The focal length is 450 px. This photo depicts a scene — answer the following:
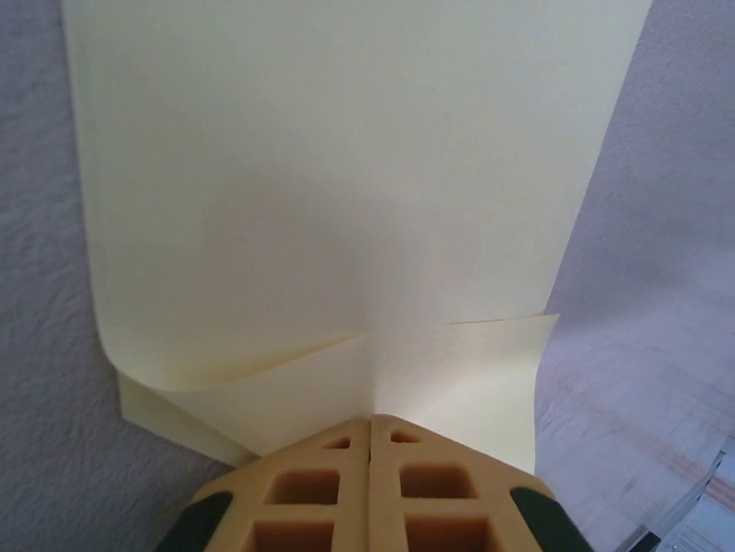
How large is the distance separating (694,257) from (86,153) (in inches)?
8.20

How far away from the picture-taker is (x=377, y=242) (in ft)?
0.248

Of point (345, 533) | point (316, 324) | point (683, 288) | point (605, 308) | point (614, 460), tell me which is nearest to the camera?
point (345, 533)

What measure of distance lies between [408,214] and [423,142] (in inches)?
0.48

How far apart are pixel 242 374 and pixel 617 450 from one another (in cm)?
23.0

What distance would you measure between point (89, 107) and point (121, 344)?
28 mm

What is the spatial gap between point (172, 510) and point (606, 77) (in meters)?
0.118

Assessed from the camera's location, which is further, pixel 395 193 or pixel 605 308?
pixel 605 308

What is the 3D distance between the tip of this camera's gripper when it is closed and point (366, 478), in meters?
0.027

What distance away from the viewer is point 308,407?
3.19 inches

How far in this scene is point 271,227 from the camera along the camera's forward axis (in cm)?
6.3

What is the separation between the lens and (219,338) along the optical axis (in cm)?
6.5

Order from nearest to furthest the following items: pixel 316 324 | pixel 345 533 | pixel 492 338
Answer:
pixel 345 533
pixel 316 324
pixel 492 338

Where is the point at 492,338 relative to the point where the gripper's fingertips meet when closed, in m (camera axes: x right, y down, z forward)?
(0.031, -0.018, 0.016)

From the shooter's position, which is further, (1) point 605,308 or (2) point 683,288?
(2) point 683,288

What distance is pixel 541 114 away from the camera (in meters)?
0.087

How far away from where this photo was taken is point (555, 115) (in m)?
0.090

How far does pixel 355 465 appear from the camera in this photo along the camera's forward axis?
0.071m

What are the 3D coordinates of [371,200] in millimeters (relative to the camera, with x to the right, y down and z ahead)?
(1, -11, 71)

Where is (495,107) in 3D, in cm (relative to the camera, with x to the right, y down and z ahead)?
(2.4, -2.9, 7.9)

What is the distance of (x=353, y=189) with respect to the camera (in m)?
0.068

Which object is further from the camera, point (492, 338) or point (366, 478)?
point (492, 338)

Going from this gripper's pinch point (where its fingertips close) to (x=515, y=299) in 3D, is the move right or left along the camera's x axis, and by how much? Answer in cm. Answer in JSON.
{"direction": "right", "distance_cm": 3.6}

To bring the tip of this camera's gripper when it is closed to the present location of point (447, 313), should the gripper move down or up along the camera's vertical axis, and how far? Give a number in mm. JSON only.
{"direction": "up", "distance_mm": 26}

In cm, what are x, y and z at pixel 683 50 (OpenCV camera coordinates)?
(7.9, -5.5, 10.9)

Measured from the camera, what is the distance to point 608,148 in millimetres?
107

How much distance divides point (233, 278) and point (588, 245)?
0.324 ft
